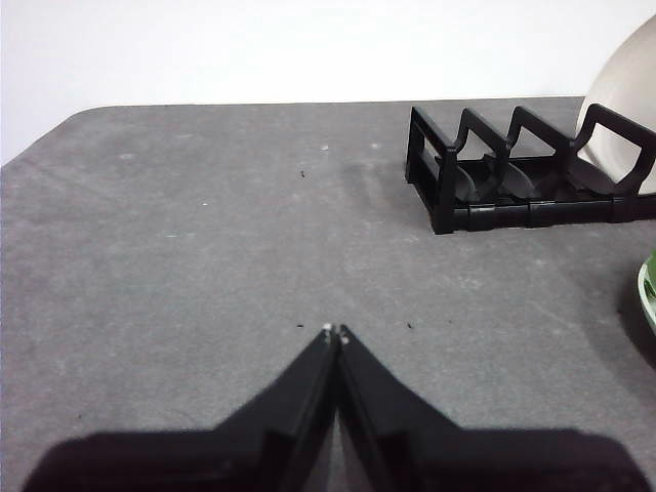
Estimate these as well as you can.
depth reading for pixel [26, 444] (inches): 9.4
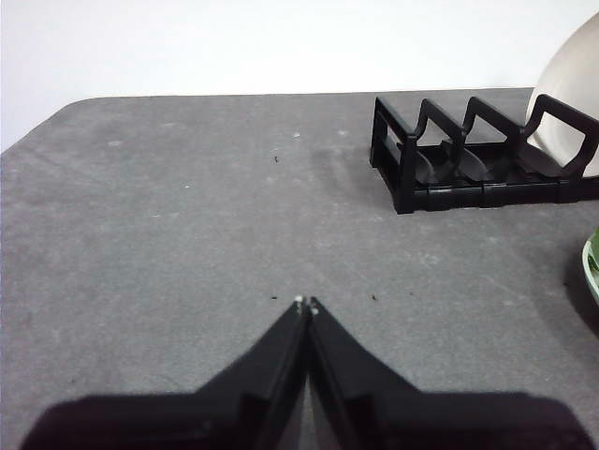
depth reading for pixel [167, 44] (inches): 27.5
